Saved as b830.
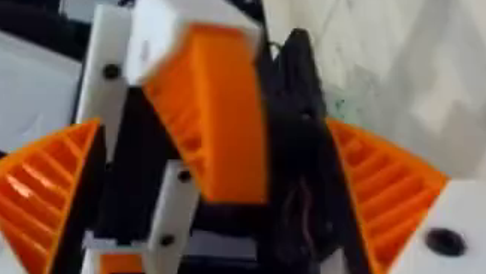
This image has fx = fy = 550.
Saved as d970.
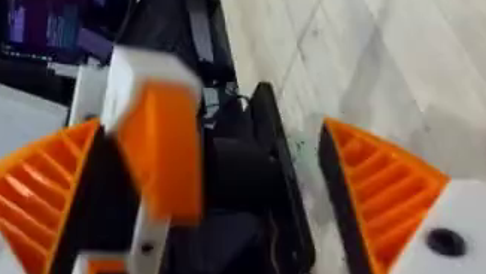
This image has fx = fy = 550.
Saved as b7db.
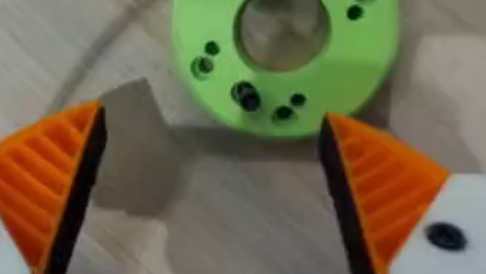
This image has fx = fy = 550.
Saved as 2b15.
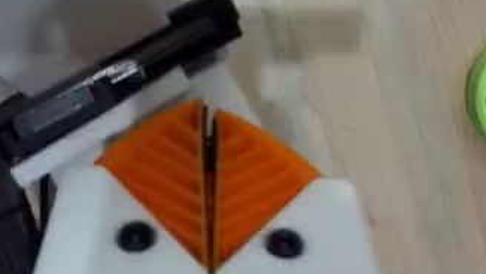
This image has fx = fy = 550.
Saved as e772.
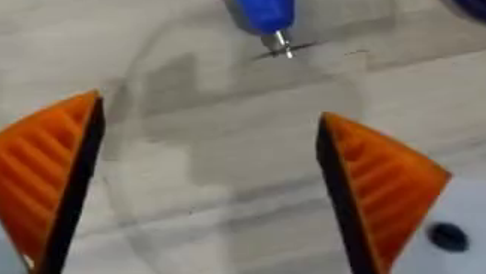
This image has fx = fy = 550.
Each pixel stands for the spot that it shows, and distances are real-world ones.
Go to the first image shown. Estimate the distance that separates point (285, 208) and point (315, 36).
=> ~14.9 cm
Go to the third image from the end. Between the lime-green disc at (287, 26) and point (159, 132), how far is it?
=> ~7.3 cm
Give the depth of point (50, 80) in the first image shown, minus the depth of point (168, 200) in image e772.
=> -22.3 cm
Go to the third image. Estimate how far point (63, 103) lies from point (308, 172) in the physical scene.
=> ~11.4 cm
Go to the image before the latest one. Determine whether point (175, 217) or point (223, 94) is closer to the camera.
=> Point (175, 217)
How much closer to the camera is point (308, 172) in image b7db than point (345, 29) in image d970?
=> 17.9 cm
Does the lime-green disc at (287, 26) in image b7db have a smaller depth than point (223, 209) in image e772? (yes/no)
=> Yes
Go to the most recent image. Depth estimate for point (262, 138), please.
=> ~47.3 cm
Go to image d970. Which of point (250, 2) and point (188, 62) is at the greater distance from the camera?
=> Point (188, 62)
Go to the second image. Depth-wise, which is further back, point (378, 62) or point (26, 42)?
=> Point (26, 42)
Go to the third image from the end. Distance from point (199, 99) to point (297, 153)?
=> ~5.1 cm
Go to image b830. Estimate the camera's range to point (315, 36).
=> ~47.5 cm
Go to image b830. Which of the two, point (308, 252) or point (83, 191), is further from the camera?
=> Point (308, 252)
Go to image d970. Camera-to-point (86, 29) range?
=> ~201.5 cm
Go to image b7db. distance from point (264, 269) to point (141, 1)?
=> ~13.4 cm
